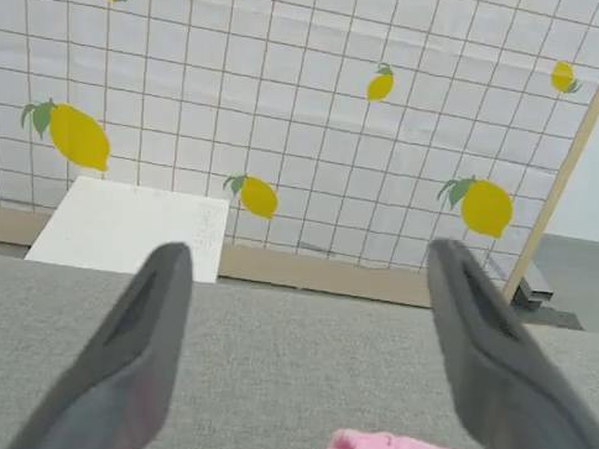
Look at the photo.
nearest pick (the lemon-printed grid at (118, 17), the point at (177, 265)): the point at (177, 265)
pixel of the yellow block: not in this picture
greater camera distance (the point at (290, 114), the point at (590, 194)): the point at (590, 194)
